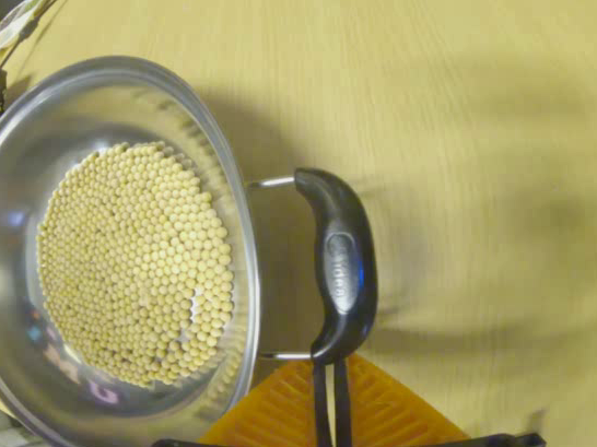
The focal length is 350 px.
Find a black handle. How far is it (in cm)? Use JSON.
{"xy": [344, 267], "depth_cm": 11.7}
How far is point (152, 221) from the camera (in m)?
0.208
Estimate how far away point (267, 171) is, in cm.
21.1
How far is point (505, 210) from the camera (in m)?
0.184
